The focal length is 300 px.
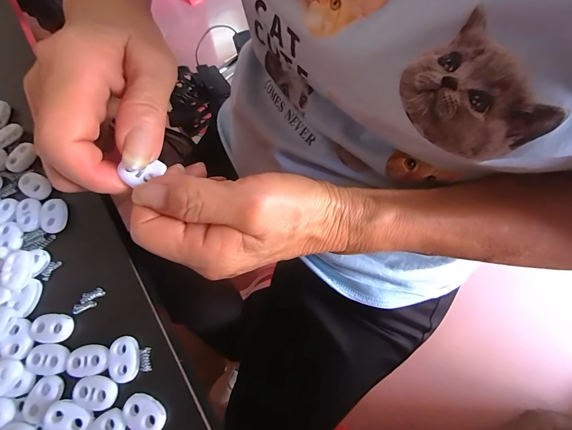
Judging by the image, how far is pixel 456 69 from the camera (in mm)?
123

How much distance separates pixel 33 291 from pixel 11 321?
0.018 m

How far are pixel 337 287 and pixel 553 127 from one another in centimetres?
21.1

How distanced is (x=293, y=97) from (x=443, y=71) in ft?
0.410

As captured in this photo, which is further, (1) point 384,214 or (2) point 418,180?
(2) point 418,180

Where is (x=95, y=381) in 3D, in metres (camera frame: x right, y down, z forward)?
(-0.101, 0.088, 0.161)

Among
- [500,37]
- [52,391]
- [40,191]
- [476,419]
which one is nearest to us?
[500,37]

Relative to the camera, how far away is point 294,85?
9.06 inches

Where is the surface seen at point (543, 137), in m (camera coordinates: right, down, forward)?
(0.103, -0.031, 0.121)

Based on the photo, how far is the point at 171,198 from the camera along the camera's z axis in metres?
0.146

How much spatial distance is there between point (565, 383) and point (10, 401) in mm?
1271

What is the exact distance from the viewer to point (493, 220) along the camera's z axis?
0.171 m

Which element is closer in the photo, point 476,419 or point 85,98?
point 85,98

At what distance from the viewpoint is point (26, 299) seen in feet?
0.583

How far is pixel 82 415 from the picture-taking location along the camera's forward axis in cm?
15.6

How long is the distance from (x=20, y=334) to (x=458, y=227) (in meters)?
0.256

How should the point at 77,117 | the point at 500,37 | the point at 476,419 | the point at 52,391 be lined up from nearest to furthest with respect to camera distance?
the point at 500,37 < the point at 77,117 < the point at 52,391 < the point at 476,419

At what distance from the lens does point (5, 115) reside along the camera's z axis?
0.739ft

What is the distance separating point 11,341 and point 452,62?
0.855 ft

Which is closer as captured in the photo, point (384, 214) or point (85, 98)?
point (85, 98)

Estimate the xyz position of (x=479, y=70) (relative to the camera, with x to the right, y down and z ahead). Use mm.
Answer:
(76, -57, 119)

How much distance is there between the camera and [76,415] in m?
0.155

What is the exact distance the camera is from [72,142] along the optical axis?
0.135 metres
